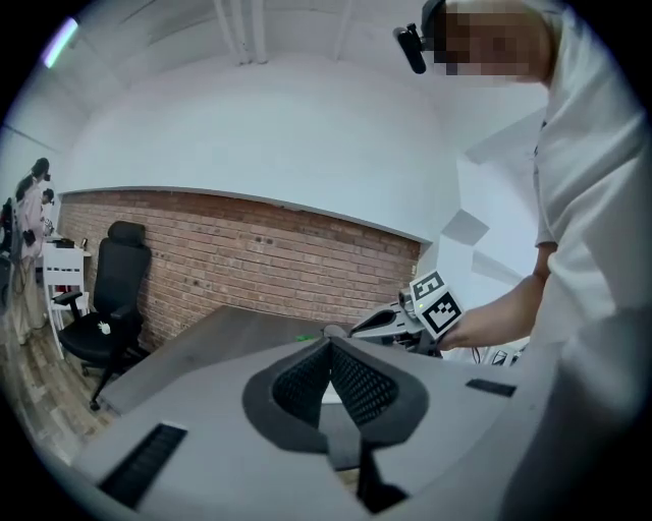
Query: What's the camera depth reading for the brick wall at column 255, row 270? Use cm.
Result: 90.5
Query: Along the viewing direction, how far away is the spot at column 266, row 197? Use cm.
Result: 78.1
